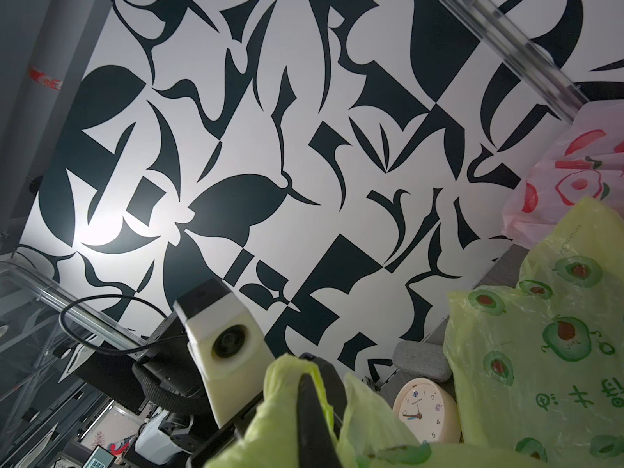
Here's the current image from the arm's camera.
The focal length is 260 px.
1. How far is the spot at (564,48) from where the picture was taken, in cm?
47.5cm.
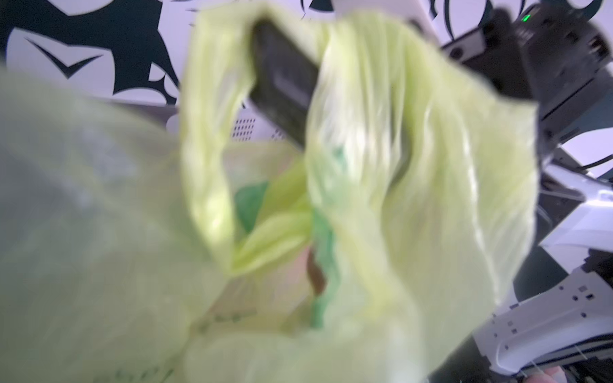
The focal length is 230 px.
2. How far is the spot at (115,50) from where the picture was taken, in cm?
41.4cm.
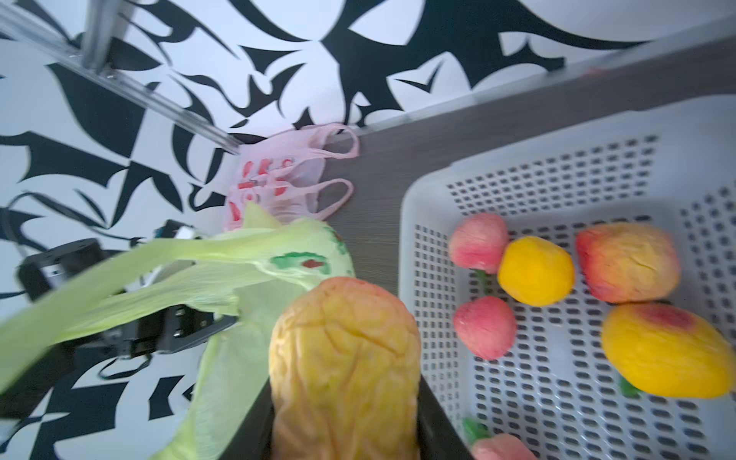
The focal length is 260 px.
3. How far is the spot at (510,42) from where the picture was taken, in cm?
32.7cm.
